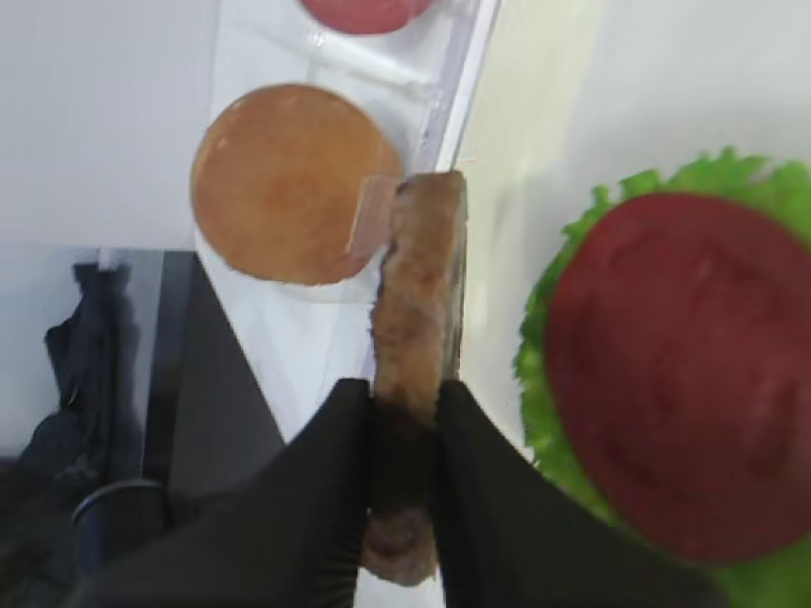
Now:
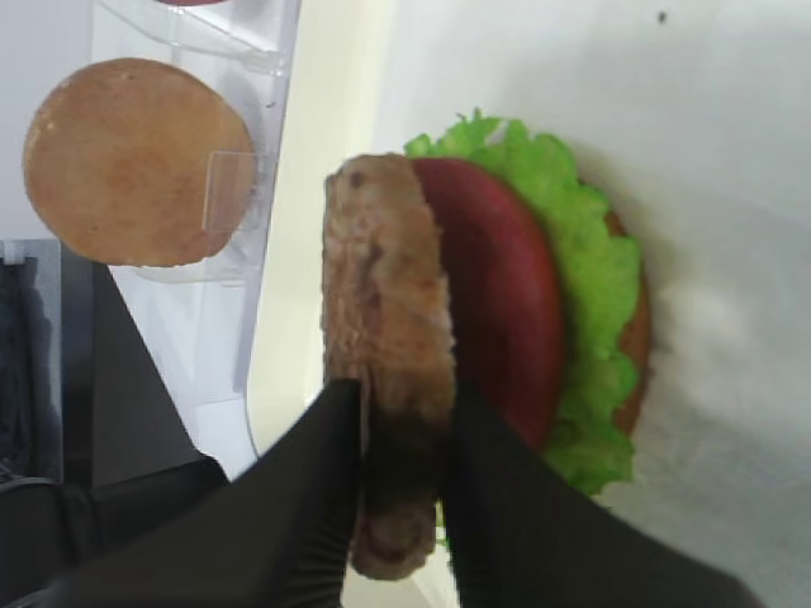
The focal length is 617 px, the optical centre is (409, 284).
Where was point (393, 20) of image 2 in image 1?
[589, 54]
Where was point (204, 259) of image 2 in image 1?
[343, 280]
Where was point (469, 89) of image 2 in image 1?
[686, 126]
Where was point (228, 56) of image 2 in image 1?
[378, 84]
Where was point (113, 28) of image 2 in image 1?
[240, 52]
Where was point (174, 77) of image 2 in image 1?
[338, 105]
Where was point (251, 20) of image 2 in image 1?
[407, 52]
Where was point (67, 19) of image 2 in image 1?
[194, 42]
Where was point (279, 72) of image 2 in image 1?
[437, 104]
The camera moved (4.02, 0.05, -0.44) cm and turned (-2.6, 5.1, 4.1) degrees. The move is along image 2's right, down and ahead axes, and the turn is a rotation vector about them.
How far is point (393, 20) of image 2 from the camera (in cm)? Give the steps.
In image 1: (589, 54)
Lens distortion: small
Without the rotation = (589, 54) rotated by (2.6, -5.1, -4.1) degrees = (516, 16)
Shift in x = 516 - 393 = 123 px
Pixels from centre = 516 - 409 = 107 px
Depth = (focal length * move right - pixels from centre * move ahead) / shift = (617 * 4.02 - 107 * (-0.44)) / 123 = (2480.34 - (-47.08)) / 123 = 2527.42 / 123 = 20.5 cm
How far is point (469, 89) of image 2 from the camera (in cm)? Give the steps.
In image 1: (686, 126)
Lens distortion: small
Without the rotation = (686, 126) rotated by (2.6, -5.1, -4.1) degrees = (613, 85)
Shift in x = 613 - 469 = 144 px
Pixels from centre = 613 - 409 = 204 px
Depth = (focal length * move right - pixels from centre * move ahead) / shift = (617 * 4.02 - 204 * (-0.44)) / 144 = (2480.34 - (-89.76)) / 144 = 2570.1 / 144 = 17.8 cm
